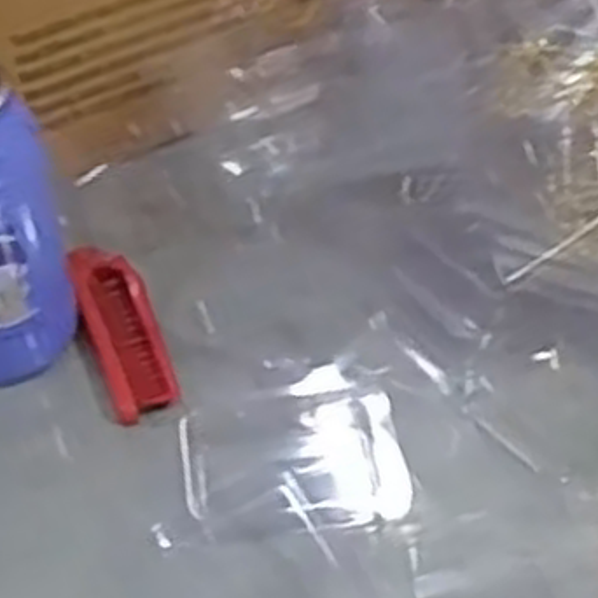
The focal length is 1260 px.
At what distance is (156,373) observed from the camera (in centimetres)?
56.1

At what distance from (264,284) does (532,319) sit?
127mm

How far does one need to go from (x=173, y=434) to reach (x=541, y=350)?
0.165 m

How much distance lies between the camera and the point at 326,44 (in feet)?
2.132

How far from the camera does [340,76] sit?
2.160ft

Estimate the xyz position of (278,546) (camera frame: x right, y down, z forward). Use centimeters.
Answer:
(-0.8, 9.7, 49.3)

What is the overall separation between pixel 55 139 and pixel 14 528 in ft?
0.743

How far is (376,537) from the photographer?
0.490 metres

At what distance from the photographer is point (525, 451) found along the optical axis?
0.533 m

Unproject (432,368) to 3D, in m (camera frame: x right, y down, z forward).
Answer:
(0.059, 0.031, 0.554)

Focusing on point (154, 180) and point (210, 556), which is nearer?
point (210, 556)

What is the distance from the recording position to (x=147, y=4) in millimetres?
652

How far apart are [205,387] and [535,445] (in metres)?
0.146

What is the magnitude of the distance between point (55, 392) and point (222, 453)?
0.296 ft

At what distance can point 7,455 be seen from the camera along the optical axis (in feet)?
1.711

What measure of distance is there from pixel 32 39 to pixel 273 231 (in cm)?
15.1

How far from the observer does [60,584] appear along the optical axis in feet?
1.573

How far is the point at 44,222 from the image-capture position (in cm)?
54.8

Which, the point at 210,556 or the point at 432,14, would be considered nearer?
the point at 210,556

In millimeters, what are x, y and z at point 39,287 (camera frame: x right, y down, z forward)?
(-111, -5, 543)
